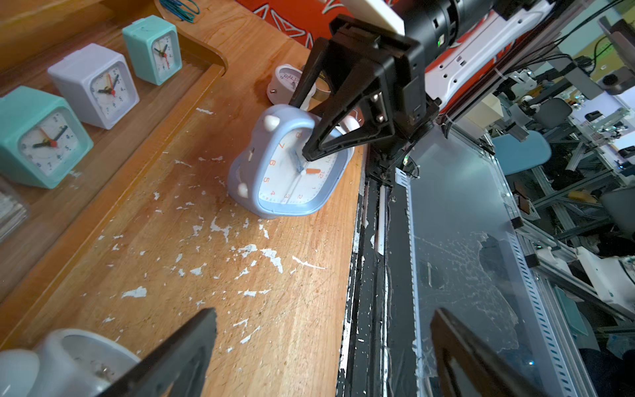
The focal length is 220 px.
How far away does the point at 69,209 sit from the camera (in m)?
0.22

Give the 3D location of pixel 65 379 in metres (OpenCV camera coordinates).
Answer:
(-0.133, 0.091, 0.116)

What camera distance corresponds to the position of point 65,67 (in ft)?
0.69

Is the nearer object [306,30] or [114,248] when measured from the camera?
[114,248]

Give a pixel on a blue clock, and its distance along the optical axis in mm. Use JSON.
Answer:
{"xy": [281, 185], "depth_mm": 237}

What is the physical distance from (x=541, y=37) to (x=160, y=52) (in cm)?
78.1

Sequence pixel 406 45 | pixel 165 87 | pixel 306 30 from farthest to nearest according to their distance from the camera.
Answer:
pixel 306 30, pixel 165 87, pixel 406 45

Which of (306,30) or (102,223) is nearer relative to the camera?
(102,223)

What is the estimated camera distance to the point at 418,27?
189mm

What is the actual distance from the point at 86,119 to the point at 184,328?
29.3 centimetres

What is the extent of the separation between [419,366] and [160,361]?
0.35 meters

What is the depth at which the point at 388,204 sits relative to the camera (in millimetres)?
439

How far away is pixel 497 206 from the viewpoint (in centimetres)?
64.8

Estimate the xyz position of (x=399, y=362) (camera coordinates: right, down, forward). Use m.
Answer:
(0.103, 0.212, 0.294)

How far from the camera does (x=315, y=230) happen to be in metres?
0.34

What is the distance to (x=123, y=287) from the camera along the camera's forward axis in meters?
0.21

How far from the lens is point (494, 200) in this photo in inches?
25.97

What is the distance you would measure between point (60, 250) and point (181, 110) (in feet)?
0.65
